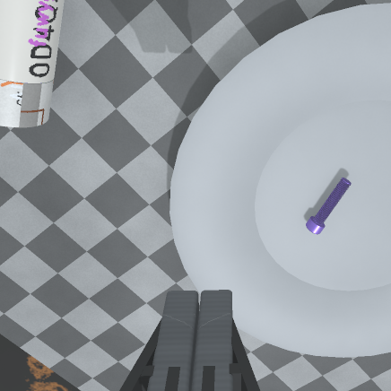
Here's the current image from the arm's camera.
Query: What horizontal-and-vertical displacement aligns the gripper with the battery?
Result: Left 7 cm, then up 7 cm.
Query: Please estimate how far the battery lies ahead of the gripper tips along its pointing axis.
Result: 7 cm.
